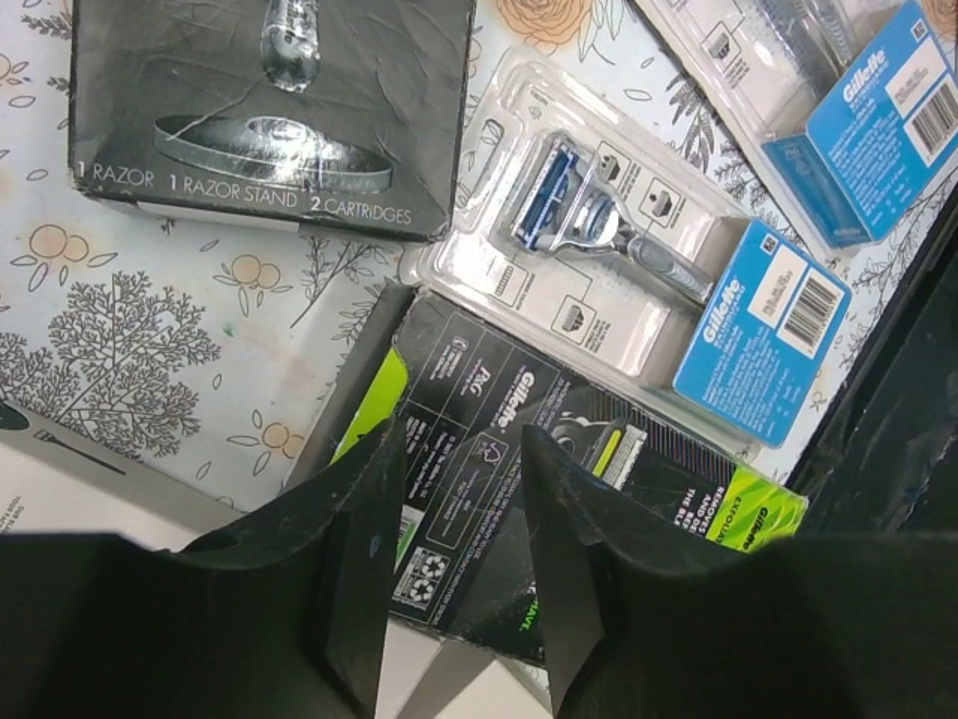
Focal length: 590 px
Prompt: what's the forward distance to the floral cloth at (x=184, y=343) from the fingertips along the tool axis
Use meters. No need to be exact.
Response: About 0.05 meters, forward only.

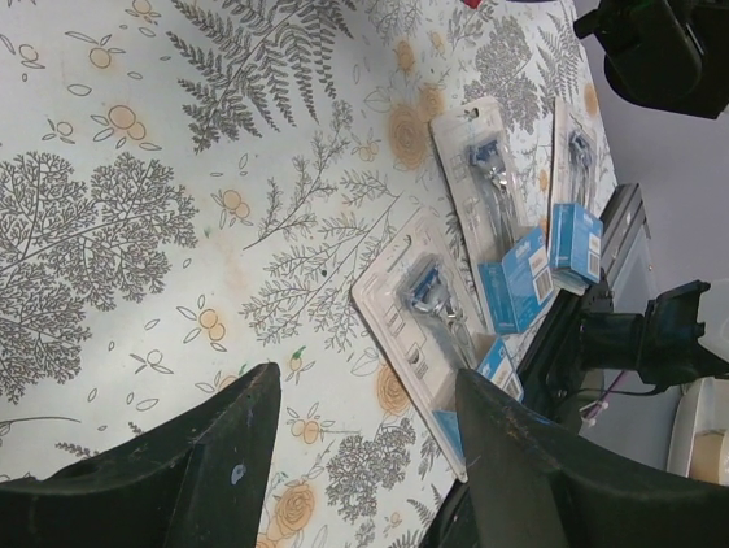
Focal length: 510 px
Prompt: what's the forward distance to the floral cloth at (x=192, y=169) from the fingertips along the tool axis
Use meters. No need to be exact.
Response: About 0.12 meters, forward only.

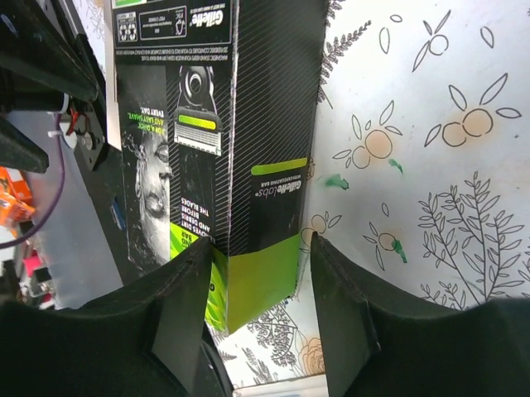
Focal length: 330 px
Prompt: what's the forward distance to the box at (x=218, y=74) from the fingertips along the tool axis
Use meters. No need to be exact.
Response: About 0.03 meters, forward only.

